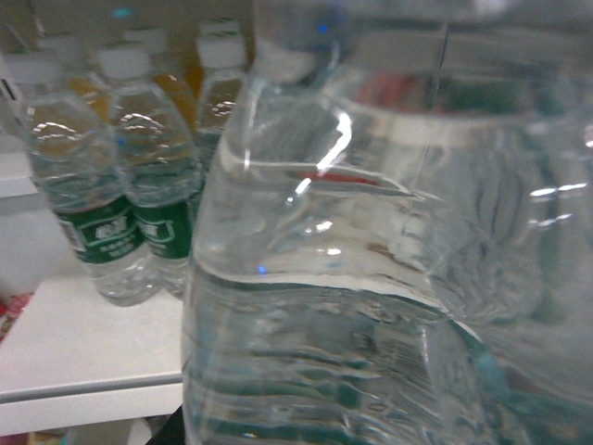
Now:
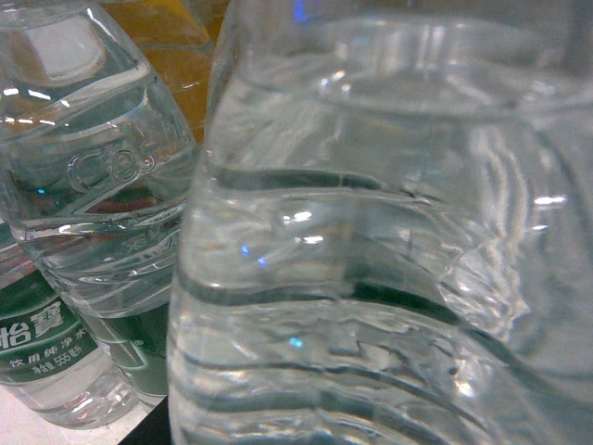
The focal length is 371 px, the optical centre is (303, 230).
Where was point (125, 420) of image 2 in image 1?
[153, 299]
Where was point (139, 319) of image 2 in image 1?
[172, 206]
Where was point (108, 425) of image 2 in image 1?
[142, 303]
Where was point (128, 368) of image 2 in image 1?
[161, 241]
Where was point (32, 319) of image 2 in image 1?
[114, 223]
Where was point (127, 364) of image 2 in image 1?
[161, 238]
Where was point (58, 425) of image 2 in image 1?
[115, 304]
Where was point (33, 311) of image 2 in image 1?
[115, 219]
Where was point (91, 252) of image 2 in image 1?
[151, 177]
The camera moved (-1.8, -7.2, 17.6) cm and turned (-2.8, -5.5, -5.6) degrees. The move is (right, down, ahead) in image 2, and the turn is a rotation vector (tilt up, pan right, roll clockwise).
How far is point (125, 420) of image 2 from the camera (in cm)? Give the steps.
In image 1: (153, 299)
Lens distortion: small
Without the rotation = (153, 299) rotated by (2.8, 5.5, 5.6) degrees = (189, 266)
Parallax in y = 266 - 420 = -154 px
Pixels from centre = 266 - 230 = 36 px
Depth = (focal length * move down - pixels from centre * move ahead) / parallax = (371 * (-7.2) - 36 * 17.6) / (-154) = (-2671.2 - 633.6) / (-154) = -3304.8 / (-154) = 21.5 cm
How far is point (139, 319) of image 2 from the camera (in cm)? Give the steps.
In image 1: (172, 206)
Lens distortion: small
Without the rotation = (172, 206) rotated by (2.8, 5.5, 5.6) degrees = (214, 178)
Parallax in y = 178 - 319 = -141 px
Pixels from centre = 178 - 230 = -52 px
Depth = (focal length * move down - pixels from centre * move ahead) / parallax = (371 * (-7.2) - (-52) * 17.6) / (-141) = (-2671.2 - (-915.2)) / (-141) = -1756 / (-141) = 12.5 cm
